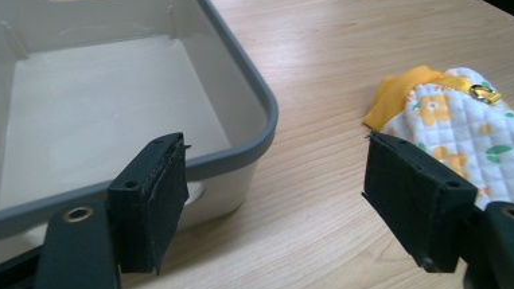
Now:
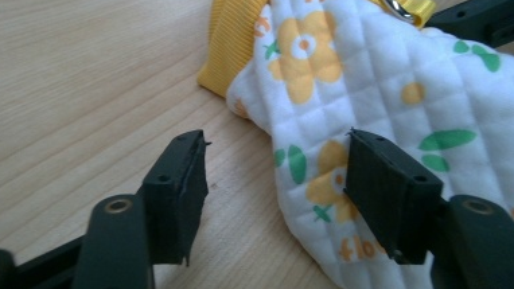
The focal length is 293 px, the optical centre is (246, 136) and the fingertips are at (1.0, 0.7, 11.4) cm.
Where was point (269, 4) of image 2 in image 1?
[414, 89]
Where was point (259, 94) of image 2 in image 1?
[405, 125]
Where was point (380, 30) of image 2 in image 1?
[471, 104]
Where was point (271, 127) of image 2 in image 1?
[412, 134]
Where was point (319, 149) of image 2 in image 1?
[434, 148]
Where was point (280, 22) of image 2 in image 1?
[421, 96]
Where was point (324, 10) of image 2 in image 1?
[444, 94]
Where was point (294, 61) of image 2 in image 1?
[426, 110]
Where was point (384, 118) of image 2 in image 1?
[469, 139]
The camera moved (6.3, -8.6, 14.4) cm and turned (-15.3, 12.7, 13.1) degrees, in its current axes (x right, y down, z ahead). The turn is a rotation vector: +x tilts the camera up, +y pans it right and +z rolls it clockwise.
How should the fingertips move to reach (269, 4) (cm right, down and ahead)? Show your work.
In image 1: (414, 89)
Lens distortion: small
With the camera's turn undone = (414, 89) rotated by (15.3, -12.7, -13.1) degrees = (325, -19)
Disparity in x = 325 - 269 = 56 px
Pixels from centre = 325 - 246 = 79 px
Depth = (focal length · move right - pixels from centre · move ahead) / disparity = (293 · 6.3 - 79 · 14.4) / 56 = (1845.9 - 1137.6) / 56 = 708.3 / 56 = 12.6 cm
Right of the camera = (x - centre x) · depth / focal length = (269 - 246) · 12.6 / 293 = 1.0 cm
Down from the camera = (y - centre y) · depth / focal length = (4 - 136) · 12.6 / 293 = -5.7 cm
Offset = (right, down, depth) - fingertips = (1.0, -5.7, 12.6) - (1.0, 0.7, 11.4) = (0.0, -6.4, 1.2) cm
If I closed now, would that point be between the fingertips? no
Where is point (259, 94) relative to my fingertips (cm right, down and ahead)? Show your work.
In image 1: (405, 125)
Lens distortion: small
With the camera's turn undone = (405, 125) rotated by (15.3, -12.7, -13.1) degrees = (321, 21)
Disparity in y = 21 - 94 = -73 px
Pixels from centre = 21 - 136 = -115 px
Depth = (focal length · move down - pixels from centre · move ahead) / disparity = (293 · (-8.6) - (-115) · 14.4) / (-73) = (-2519.8 - (-1656)) / (-73) = -863.8 / (-73) = 11.8 cm
Right of the camera = (x - centre x) · depth / focal length = (259 - 246) · 11.8 / 293 = 0.5 cm
Down from the camera = (y - centre y) · depth / focal length = (94 - 136) · 11.8 / 293 = -1.7 cm
Offset = (right, down, depth) - fingertips = (0.5, -1.7, 11.8) - (1.0, 0.7, 11.4) = (-0.5, -2.4, 0.4) cm
If I closed now, would that point be between the fingertips? no
